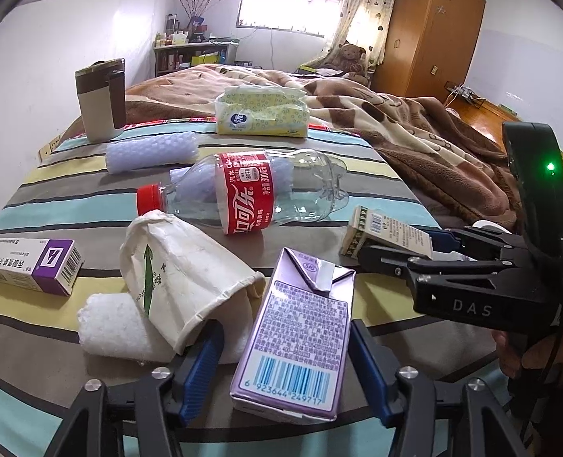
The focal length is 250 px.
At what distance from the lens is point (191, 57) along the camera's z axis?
5.800ft

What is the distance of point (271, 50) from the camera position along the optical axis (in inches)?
80.54

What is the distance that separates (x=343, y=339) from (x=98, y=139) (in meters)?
0.42

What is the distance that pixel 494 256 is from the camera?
13.1 centimetres

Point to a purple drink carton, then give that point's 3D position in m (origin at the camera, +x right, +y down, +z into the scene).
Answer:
(295, 339), at (0.005, 0.039, 0.081)

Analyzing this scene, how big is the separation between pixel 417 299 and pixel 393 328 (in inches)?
1.98

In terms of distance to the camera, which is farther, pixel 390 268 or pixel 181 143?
pixel 181 143

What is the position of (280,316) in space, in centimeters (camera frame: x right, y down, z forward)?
(-0.1, 3.2, 8.6)

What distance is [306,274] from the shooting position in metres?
0.10

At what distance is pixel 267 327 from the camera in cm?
8.2

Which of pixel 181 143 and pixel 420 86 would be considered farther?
pixel 420 86

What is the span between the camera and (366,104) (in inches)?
26.63

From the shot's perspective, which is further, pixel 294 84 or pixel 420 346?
pixel 294 84

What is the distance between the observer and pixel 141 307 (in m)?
0.10

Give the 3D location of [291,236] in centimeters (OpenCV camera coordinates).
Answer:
(0.8, 0.6, 19.4)

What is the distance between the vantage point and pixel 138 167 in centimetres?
23.8

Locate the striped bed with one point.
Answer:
(369, 170)

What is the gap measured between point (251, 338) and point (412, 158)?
554 mm
